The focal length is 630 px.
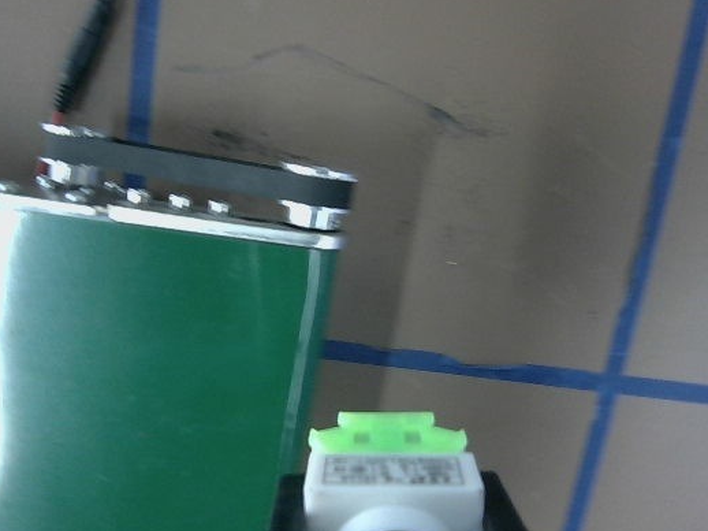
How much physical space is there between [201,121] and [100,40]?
0.172 feet

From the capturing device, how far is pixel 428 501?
0.448 ft

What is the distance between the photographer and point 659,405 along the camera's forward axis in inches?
12.46

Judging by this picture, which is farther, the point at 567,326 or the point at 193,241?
the point at 567,326

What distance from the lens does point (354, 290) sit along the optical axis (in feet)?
0.98

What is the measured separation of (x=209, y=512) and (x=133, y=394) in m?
0.06

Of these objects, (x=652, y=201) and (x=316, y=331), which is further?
(x=652, y=201)

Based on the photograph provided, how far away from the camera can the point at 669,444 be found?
1.053 ft

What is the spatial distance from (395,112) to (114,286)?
0.463ft

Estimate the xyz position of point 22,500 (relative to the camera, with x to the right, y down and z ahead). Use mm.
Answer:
(-126, 89, 235)

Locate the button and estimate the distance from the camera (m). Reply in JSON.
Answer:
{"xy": [394, 486], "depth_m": 0.137}

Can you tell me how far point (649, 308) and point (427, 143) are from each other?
0.13m

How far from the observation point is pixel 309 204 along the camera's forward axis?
21.9 cm

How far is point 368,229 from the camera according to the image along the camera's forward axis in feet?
0.96

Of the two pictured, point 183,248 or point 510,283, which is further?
point 510,283

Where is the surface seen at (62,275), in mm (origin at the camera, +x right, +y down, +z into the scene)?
(-103, 4, 221)

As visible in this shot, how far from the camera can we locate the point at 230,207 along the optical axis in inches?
8.98

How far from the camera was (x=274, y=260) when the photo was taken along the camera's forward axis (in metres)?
0.22
